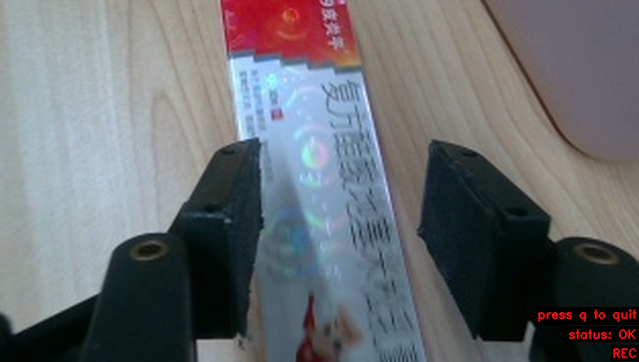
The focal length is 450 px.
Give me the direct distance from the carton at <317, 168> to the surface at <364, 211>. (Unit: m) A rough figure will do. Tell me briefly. That's roughly 0.02 m.
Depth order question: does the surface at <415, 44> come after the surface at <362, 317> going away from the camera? Yep.
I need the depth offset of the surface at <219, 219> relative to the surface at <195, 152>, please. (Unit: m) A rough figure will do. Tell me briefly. Something like -0.08 m.
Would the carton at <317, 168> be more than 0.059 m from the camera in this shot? Yep.
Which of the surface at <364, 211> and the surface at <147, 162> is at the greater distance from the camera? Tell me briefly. It's the surface at <147, 162>.
